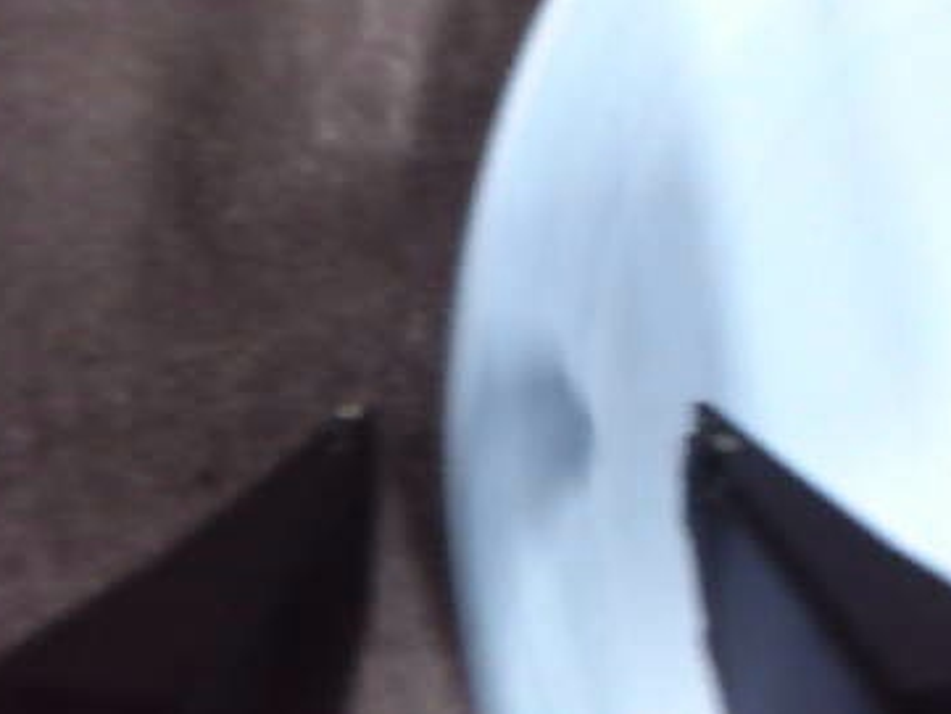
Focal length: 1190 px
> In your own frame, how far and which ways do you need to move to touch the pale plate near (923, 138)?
In gripper coordinates, the offset from the fingertips to the pale plate is 57 millimetres right, 20 millimetres up and 52 millimetres forward.
